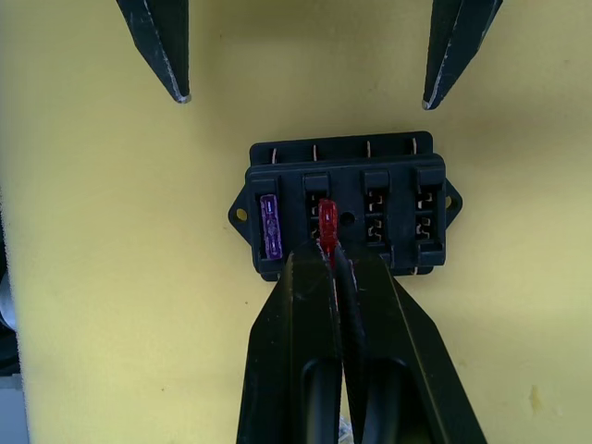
is the camera less than 10 cm away from the point at 406,92
Write 1 for yes and 0 for no. 0
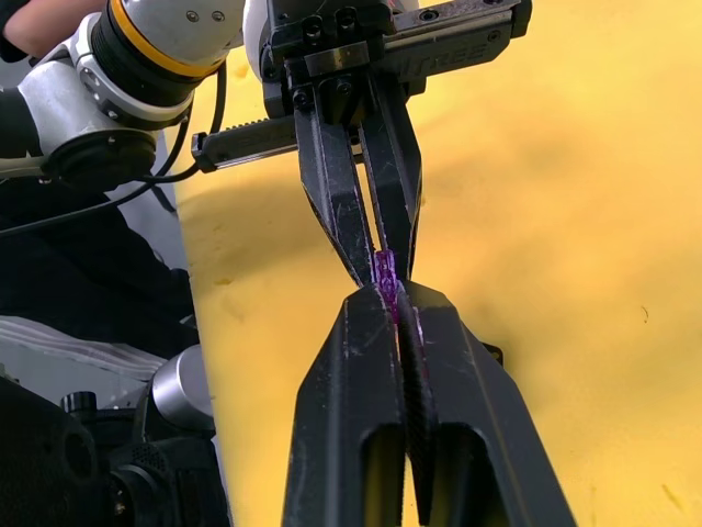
is the camera less than 5.7 cm away from the point at 338,247
Write 1 for yes and 0 for no. 0
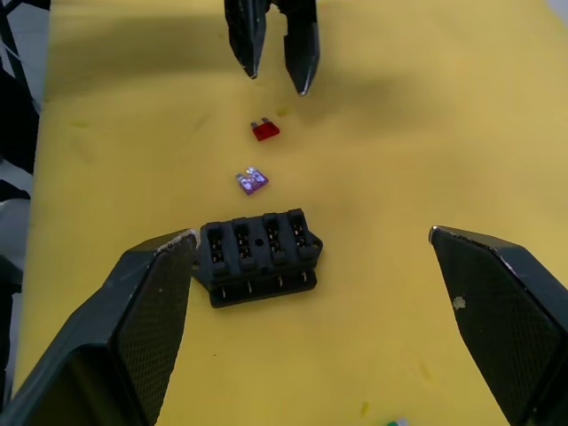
is the camera less than 15 cm away from the point at 292,292
Write 1 for yes and 0 for no. 0
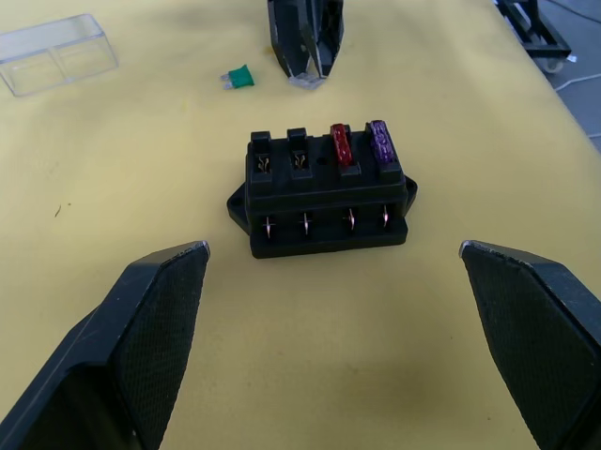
is the camera less than 16 cm away from the point at 412,430
Write 1 for yes and 0 for no. 1
